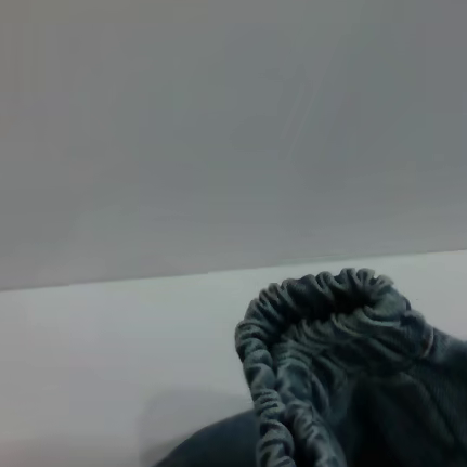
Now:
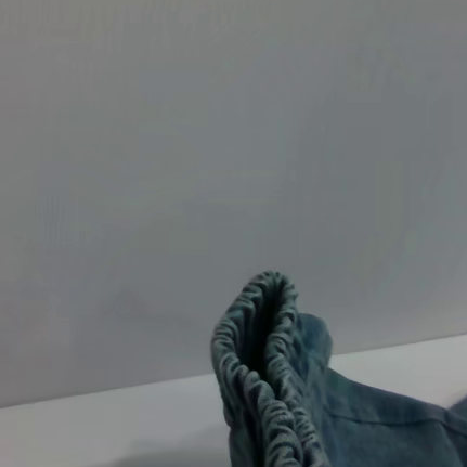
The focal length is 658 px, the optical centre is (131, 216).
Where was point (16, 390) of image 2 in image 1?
[23, 270]
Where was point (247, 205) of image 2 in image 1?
[308, 61]
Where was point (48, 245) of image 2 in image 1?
[64, 93]
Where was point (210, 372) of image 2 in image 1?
[242, 266]
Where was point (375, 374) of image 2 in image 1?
[428, 278]
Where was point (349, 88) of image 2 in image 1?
out of view
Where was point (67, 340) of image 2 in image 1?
[83, 216]
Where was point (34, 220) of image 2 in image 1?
[47, 58]
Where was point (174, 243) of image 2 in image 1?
[216, 104]
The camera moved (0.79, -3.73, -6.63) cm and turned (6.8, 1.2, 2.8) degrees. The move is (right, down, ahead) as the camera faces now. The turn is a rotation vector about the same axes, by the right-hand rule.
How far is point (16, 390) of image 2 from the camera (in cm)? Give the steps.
Match in image 1: (23, 270)
Lens distortion: small
Corrected for the turn = (23, 270) rotated by (-6.8, -1.2, -2.8) degrees = (12, 356)
Parallax in y = 356 - 390 = -34 px
Pixels from centre = 356 - 216 = 140 px
Depth = (focal length · move down - pixels from centre · move ahead) / parallax = (658 · (-3.73) - 140 · (-6.63)) / (-34) = (-2454.34 - (-928.2)) / (-34) = -1526.14 / (-34) = 44.9 cm
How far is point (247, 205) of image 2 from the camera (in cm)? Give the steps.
Match in image 1: (308, 61)
Lens distortion: small
Corrected for the turn = (308, 61) rotated by (-6.8, -1.2, -2.8) degrees = (284, 134)
Parallax in y = 134 - 205 = -71 px
Pixels from centre = 134 - 216 = -82 px
Depth = (focal length · move down - pixels from centre · move ahead) / parallax = (658 · (-3.73) - (-82) · (-6.63)) / (-71) = (-2454.34 - 543.66) / (-71) = -2998 / (-71) = 42.2 cm
